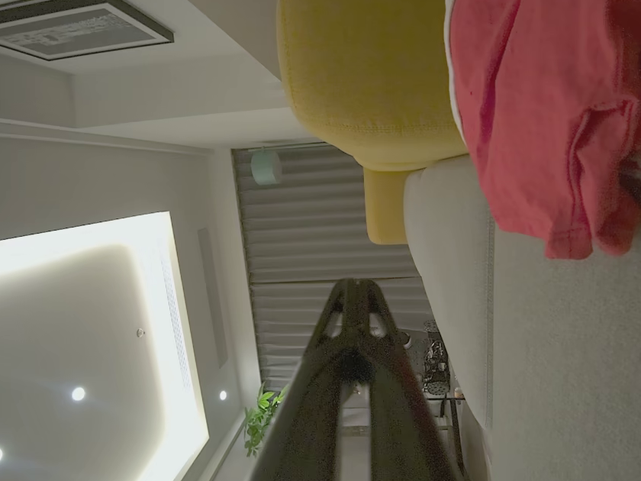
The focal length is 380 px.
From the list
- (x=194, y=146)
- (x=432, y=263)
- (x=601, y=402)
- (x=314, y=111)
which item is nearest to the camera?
(x=601, y=402)

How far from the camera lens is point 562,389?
24.5 centimetres

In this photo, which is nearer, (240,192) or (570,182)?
(570,182)

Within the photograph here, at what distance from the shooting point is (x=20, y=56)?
1765 millimetres

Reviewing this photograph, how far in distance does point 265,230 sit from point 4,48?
8.682ft

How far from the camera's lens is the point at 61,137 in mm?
2258

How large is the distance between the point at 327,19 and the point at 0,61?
189.9 centimetres

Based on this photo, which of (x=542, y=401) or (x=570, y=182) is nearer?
(x=570, y=182)

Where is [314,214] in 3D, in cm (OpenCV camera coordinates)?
(-6.0, -26.5, 397.6)

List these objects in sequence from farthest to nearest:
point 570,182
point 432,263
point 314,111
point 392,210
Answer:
point 392,210, point 432,263, point 314,111, point 570,182

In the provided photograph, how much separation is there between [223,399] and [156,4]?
373.0 cm

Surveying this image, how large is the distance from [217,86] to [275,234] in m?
2.233

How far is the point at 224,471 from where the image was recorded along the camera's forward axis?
3505 millimetres

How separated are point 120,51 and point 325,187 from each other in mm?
2331

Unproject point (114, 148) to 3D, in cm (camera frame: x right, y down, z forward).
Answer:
(-139.6, -62.5, 271.1)

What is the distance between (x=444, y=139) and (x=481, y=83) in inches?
16.12

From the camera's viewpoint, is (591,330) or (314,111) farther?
(314,111)

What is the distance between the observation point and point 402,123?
1.889 ft

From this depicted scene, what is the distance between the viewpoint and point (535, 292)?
0.952ft

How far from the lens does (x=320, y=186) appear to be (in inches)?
154.20

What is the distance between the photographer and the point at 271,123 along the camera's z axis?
2448 mm

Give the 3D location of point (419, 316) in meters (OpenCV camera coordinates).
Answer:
(1.056, 0.811, 3.909)

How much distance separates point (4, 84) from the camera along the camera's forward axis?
1.764 meters
